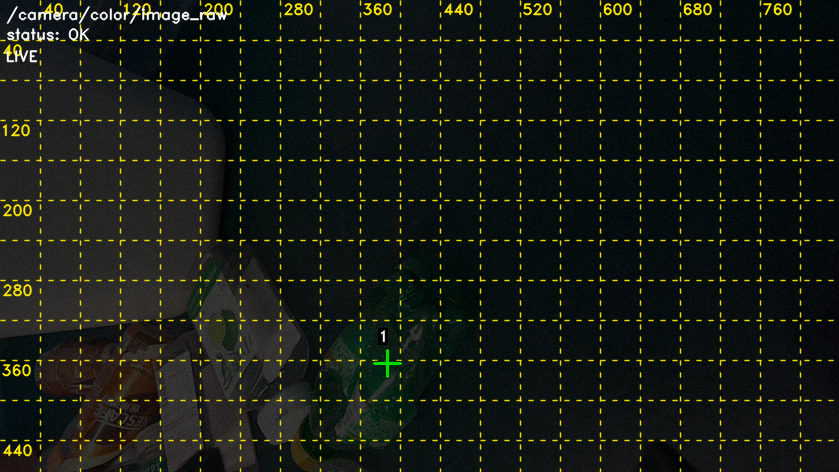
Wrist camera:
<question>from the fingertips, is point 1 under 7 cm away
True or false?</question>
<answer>False.</answer>
